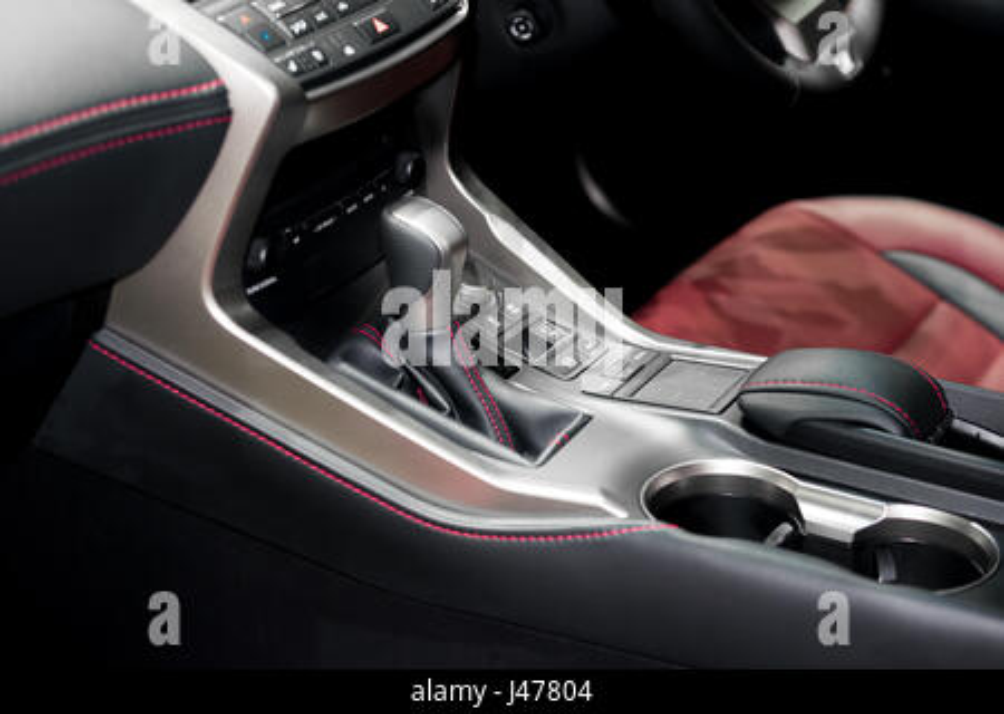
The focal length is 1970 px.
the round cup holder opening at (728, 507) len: 8.0 cm
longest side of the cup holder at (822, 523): 18.0 cm
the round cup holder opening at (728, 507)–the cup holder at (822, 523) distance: 5.0 cm
